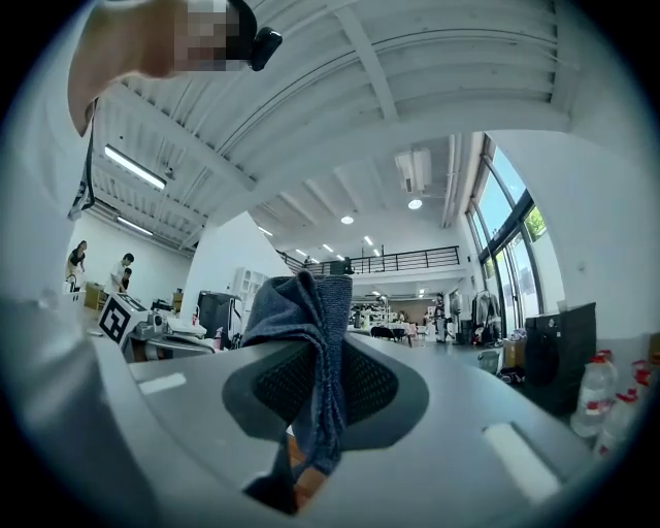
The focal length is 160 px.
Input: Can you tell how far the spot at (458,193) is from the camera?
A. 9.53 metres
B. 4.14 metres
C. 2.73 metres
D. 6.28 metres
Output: B
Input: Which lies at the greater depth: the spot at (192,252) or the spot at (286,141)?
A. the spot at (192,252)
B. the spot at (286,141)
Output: A
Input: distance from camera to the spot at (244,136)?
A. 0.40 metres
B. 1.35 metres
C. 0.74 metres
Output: B
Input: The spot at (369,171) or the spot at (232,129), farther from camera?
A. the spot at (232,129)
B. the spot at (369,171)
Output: B
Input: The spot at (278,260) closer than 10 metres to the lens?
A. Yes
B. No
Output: A
